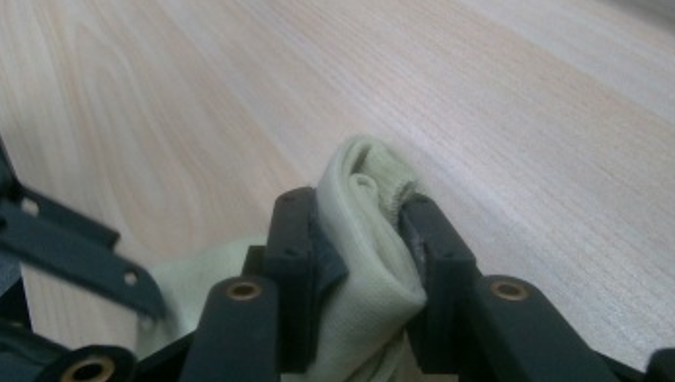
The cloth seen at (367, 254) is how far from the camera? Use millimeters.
It's about 77mm away.
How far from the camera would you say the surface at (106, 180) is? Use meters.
Around 0.167m.
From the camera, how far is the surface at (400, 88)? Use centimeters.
Estimated at 14.2cm.
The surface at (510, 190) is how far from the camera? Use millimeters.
Maybe 117mm.
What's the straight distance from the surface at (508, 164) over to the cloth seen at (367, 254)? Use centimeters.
They're about 6.3cm apart.
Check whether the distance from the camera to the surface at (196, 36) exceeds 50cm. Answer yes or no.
No
